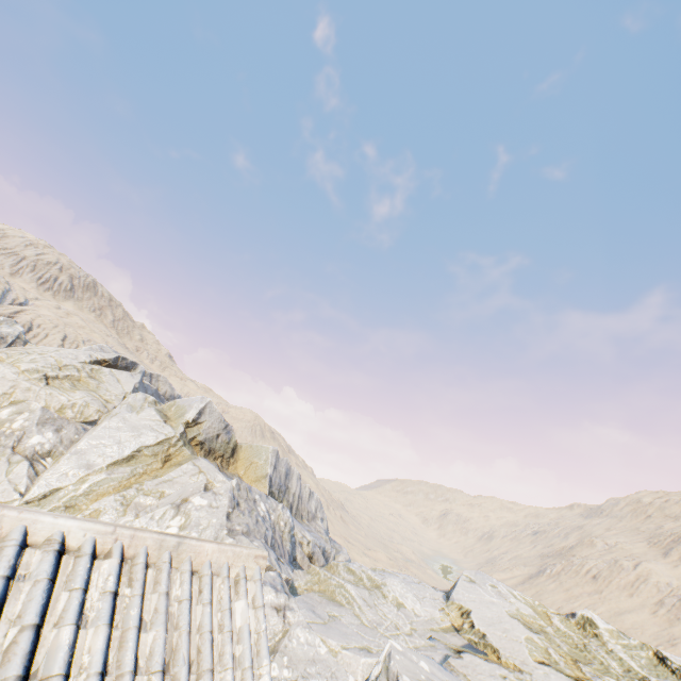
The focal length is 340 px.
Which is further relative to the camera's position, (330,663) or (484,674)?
(484,674)

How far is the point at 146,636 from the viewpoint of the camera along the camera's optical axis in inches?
83.0

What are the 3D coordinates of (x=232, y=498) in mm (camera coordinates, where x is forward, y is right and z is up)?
(15562, -4936, -7222)

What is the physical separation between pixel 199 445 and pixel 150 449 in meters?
3.26

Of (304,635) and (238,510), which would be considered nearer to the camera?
(304,635)

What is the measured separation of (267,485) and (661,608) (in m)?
61.7

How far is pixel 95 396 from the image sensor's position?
25703 millimetres

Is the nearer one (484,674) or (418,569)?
(484,674)

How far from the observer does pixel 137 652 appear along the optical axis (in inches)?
79.1

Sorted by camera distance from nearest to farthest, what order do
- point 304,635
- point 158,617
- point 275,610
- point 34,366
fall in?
point 158,617
point 304,635
point 275,610
point 34,366

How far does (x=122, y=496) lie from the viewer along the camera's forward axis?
709 inches

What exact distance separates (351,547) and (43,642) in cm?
5994

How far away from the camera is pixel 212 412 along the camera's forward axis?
24828mm

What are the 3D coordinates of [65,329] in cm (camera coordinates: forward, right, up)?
(5866, -4738, 192)

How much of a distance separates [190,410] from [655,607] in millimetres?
68726

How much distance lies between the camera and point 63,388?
989 inches

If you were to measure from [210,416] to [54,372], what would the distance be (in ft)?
41.4

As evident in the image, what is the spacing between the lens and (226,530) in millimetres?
13664

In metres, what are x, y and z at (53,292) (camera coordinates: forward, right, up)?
(78.00, -65.69, 11.09)

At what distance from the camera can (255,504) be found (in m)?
17.6

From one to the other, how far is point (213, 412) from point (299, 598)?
13.6 m

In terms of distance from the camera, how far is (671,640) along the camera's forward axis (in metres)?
41.0

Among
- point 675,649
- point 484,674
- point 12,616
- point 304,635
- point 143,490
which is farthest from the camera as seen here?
point 675,649
